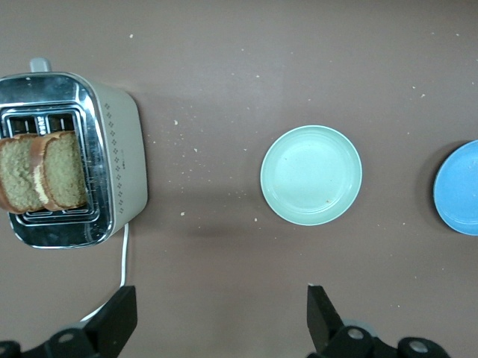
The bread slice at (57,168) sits 32.2cm from the gripper's fingertips.
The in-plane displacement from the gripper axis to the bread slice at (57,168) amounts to 23.1cm left and 6.2cm up.
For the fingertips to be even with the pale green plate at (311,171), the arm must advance 42.1cm.
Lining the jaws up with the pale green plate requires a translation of 14.9cm right and 4.8cm up.
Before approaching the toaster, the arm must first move 25.4cm left and 15.1cm up.
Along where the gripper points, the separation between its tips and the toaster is 23.2cm.
